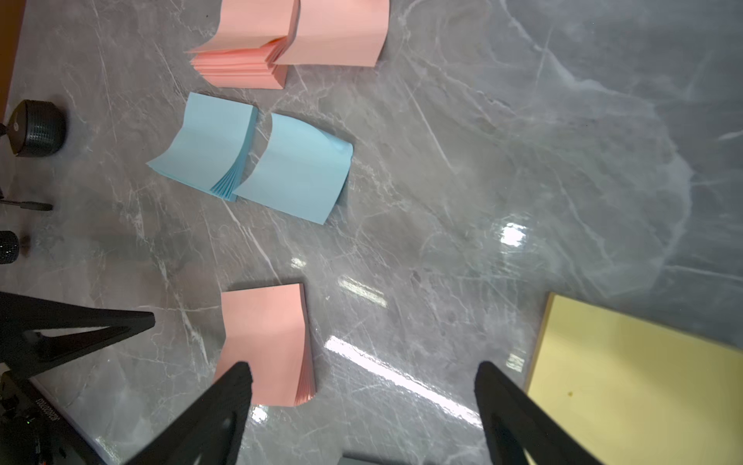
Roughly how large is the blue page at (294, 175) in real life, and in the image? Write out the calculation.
Actual size ≈ 6.2 cm
Opposite edges: (278, 210), (316, 128)
Size in pixels = √((316 - 278)² + (210 - 128)²) = 90 px
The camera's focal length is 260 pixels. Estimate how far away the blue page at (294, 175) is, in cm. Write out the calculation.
Distance = focal length · actual size / size in pixels = 260 · 6.2 / 90 = 17.9 cm
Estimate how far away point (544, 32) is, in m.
0.152
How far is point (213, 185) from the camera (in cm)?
20.3
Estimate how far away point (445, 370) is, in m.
0.163
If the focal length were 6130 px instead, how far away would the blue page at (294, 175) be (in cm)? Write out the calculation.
Distance = focal length · actual size / size in pixels = 6130 · 6.2 / 90 = 422.3 cm
